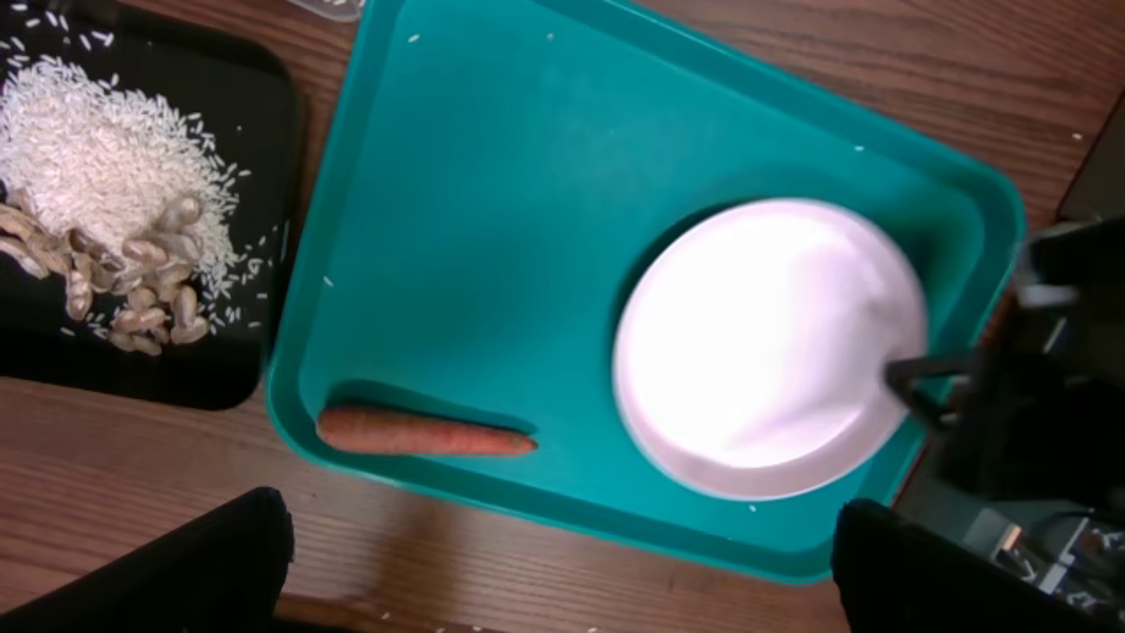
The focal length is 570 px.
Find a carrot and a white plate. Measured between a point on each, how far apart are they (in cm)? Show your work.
Carrot: at (357, 429), depth: about 32.8 cm
White plate: at (776, 308), depth: about 35.8 cm
Gap in the image plane: about 26.1 cm
Depth gap = 35.8 - 32.8 = 3.0 cm
Straight-line distance = sqrt(gap in the image plane^2 + depth gap^2) = sqrt(26.1^2 + 3.0^2) = 26.3 cm
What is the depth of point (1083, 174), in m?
0.362
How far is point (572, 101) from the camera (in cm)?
31.5
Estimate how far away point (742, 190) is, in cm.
33.9
